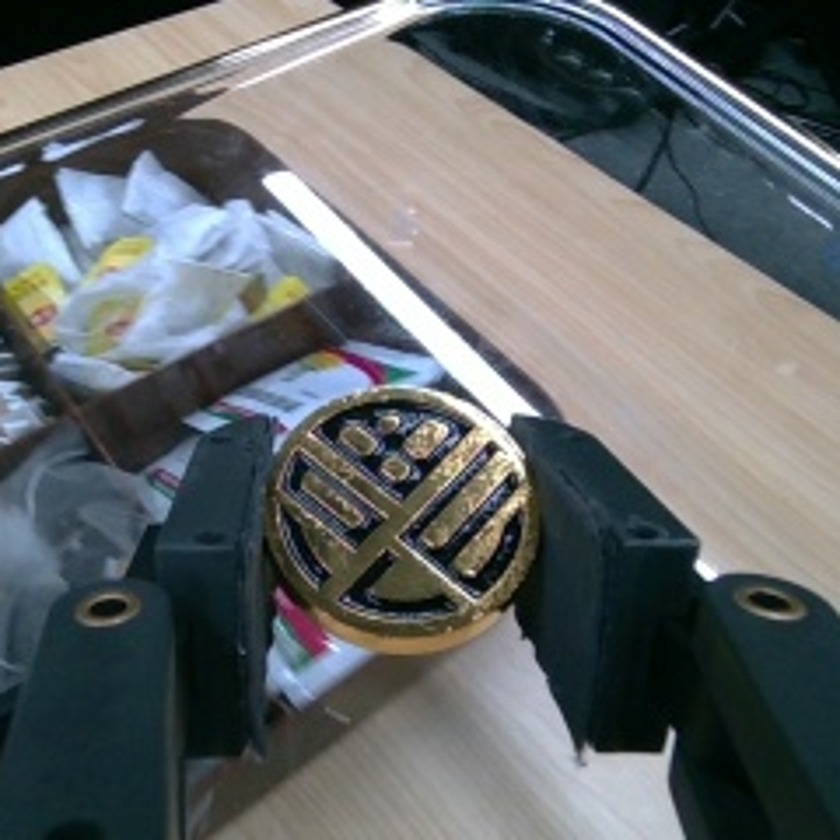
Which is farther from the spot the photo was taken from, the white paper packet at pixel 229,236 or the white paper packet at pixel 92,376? white paper packet at pixel 229,236
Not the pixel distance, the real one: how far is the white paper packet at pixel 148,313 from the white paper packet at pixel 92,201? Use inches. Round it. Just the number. 3
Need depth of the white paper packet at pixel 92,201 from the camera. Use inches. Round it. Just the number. 13
